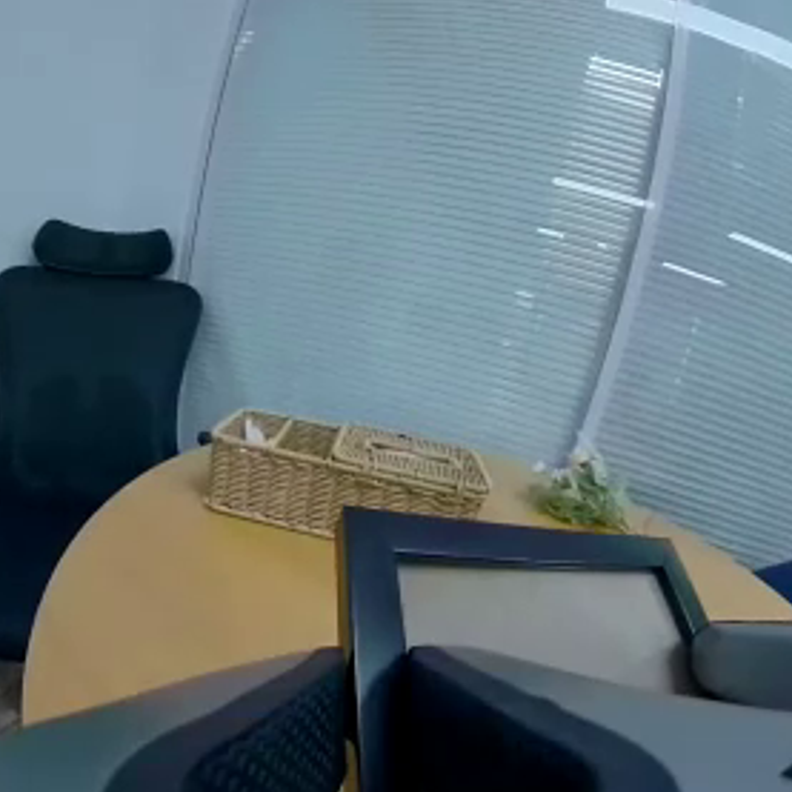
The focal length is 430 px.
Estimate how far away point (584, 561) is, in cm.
14.7
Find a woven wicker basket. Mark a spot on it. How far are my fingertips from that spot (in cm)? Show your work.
Where the fingertips would meet: pixel (398, 637), depth: about 11.0 cm
Woven wicker basket: pixel (293, 481), depth: about 44.1 cm
Forward = object depth - fingertip depth = 44.1 - 11.0 = 33.1 cm
Right of the fingertips: about -8.7 cm
Down from the fingertips: about -1.0 cm
Straight-line distance = sqrt(forward^2 + right^2 + down^2) = sqrt(33.1^2 + (-8.7)^2 + (-1.0)^2) = 34.2 cm
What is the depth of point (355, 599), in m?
0.116
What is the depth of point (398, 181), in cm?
86.1
